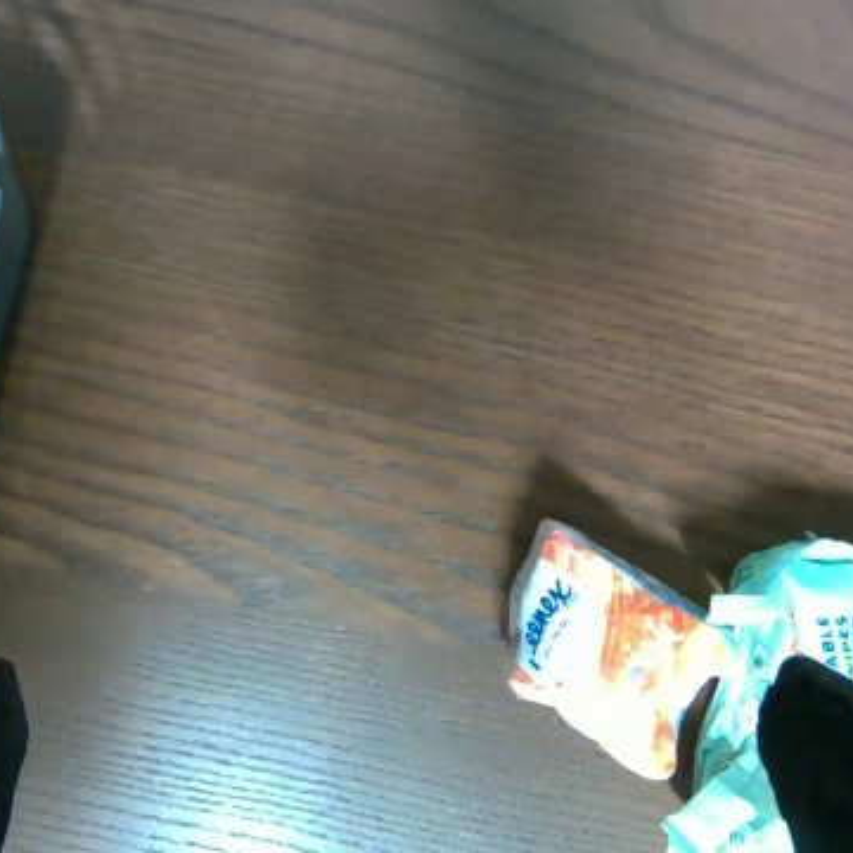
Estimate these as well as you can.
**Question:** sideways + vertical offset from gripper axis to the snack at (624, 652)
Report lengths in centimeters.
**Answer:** 6.6 cm to the right / 7.9 cm down

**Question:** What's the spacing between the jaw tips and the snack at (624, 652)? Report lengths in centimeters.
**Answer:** Roughly 14.1 cm

